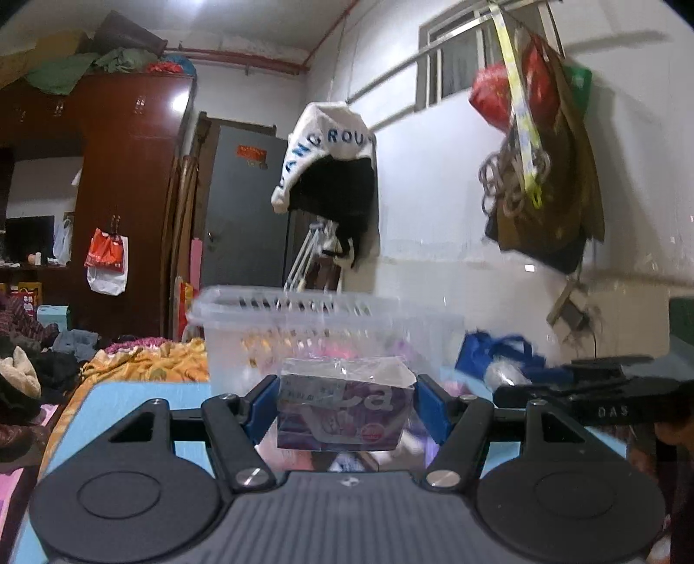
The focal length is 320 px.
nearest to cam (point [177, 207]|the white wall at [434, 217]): The white wall at [434, 217]
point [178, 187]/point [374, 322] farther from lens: Point [178, 187]
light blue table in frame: Yes
